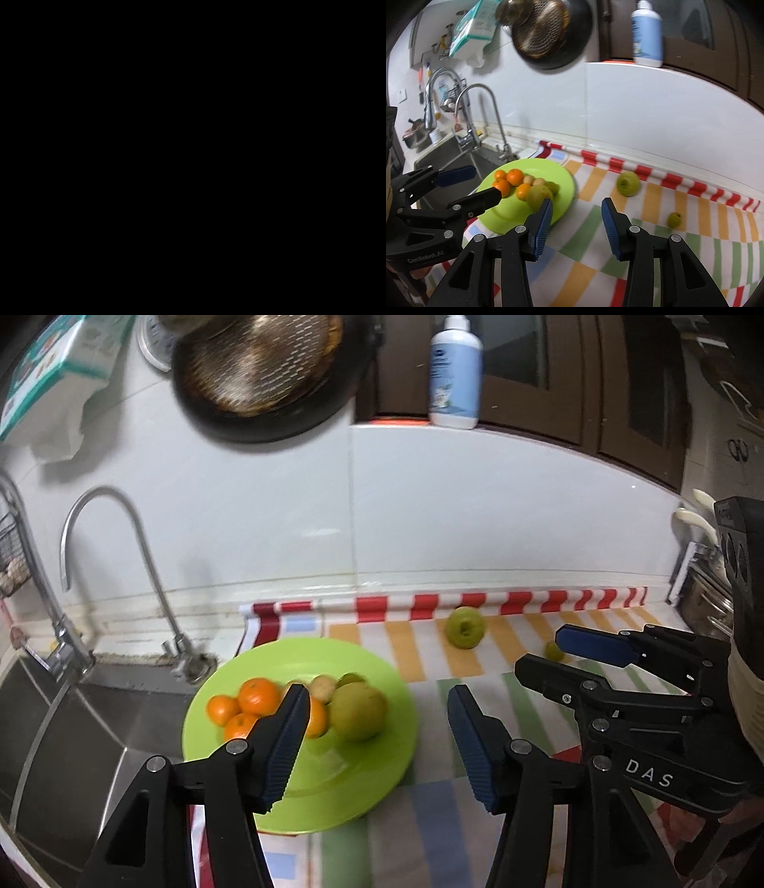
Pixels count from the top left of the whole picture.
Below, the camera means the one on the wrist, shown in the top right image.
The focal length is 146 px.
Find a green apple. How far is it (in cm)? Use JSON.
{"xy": [628, 184], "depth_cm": 26.1}
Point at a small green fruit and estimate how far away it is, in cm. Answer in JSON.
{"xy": [674, 220], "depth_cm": 19.9}
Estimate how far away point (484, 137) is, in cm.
57.5
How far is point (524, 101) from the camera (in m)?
0.391
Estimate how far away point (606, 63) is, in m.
0.236
